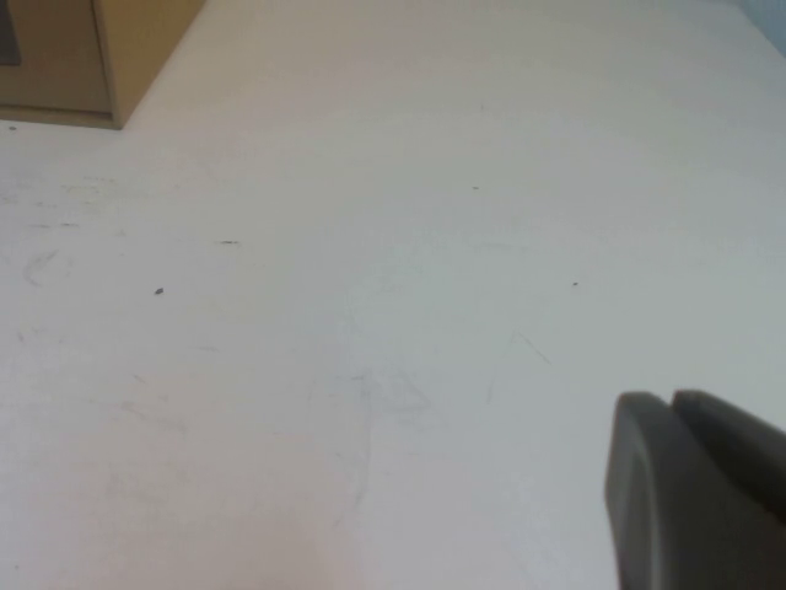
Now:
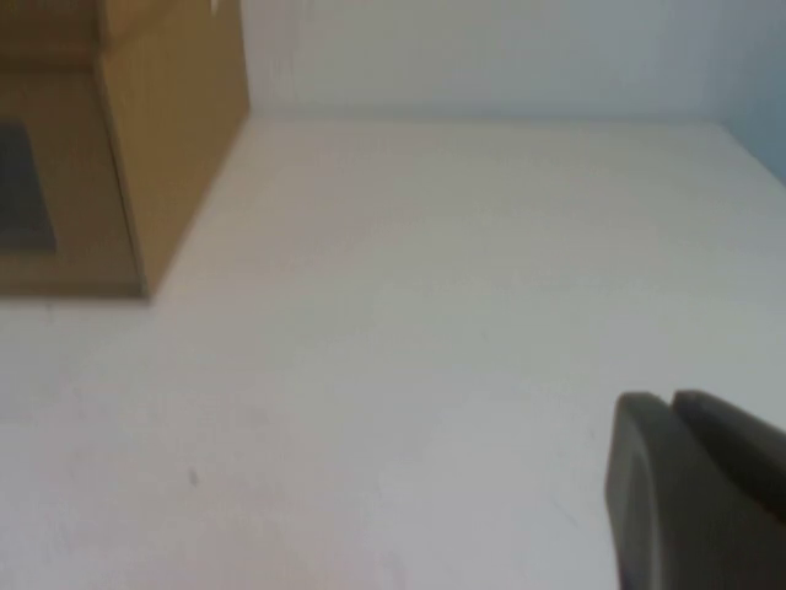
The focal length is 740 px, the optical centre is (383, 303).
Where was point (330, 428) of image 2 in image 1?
[308, 275]
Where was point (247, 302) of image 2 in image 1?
[226, 141]
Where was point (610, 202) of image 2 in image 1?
[618, 72]
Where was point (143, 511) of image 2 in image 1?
[108, 340]
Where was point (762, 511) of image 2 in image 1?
on the gripper
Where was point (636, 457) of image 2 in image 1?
on the gripper
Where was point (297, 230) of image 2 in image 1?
[284, 71]
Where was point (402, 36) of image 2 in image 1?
out of view
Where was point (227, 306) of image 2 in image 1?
[205, 143]
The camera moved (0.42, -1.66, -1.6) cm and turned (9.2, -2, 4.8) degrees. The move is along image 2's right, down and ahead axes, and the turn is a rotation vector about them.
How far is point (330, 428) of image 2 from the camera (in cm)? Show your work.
In image 1: (308, 275)
Lens distortion: small
With the camera's turn undone = (308, 275) rotated by (-9.2, 2, -4.8) degrees = (336, 399)
Parallax in y = 399 − 428 = -29 px
Pixels from centre = 399 − 303 = 96 px
Depth = (focal length × move down − pixels from centre × move ahead) / parallax = (740 × (-1.66) − 96 × (-1.6)) / (-29) = (-1228.4 − (-153.6)) / (-29) = -1074.8 / (-29) = 37.1 cm
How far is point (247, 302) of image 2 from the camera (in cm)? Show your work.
In image 1: (226, 141)
Lens distortion: small
With the camera's turn undone = (226, 141) rotated by (-9.2, 2, -4.8) degrees = (248, 275)
Parallax in y = 275 − 302 = -27 px
Pixels from centre = 275 − 303 = -28 px
Depth = (focal length × move down − pixels from centre × move ahead) / parallax = (740 × (-1.66) − (-28) × (-1.6)) / (-27) = (-1228.4 − 44.8) / (-27) = -1273.2 / (-27) = 47.2 cm
